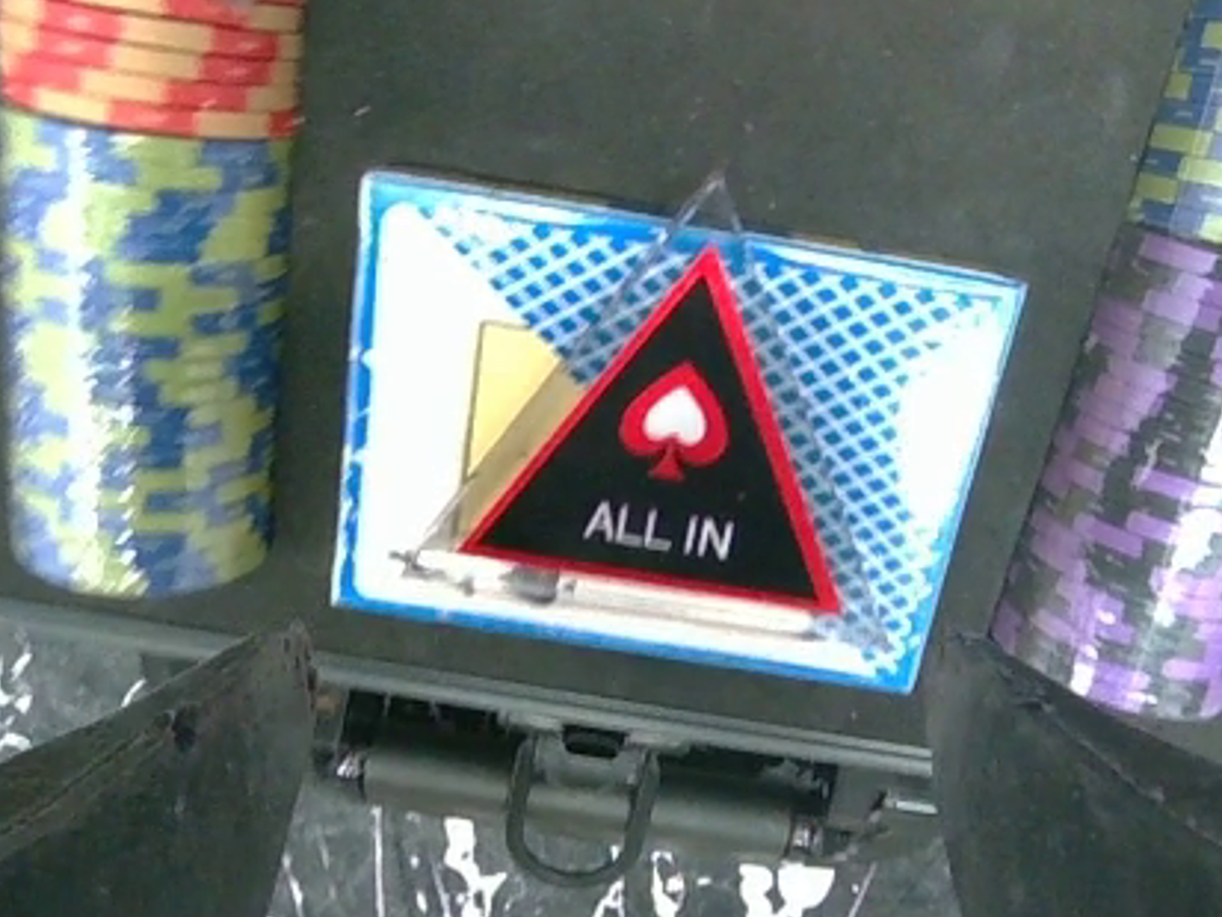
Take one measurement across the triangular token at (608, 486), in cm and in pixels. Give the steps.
Real span ≈ 4.6 cm
Edge pixels: (467, 535), (775, 429)
Span in the image = sqrt((775 - 467)^2 + (535 - 429)^2) = 326 px
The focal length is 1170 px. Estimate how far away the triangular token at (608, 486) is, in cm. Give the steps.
Distance from the camera = focal length * real span / span in the image = 1170 * 4.6 / 326 = 16.5 cm
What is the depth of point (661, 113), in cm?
15.8
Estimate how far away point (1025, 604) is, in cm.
17.9
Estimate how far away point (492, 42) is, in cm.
15.5
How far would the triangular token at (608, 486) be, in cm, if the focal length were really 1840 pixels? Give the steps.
Distance from the camera = focal length * real span / span in the image = 1840 * 4.6 / 326 = 26.0 cm
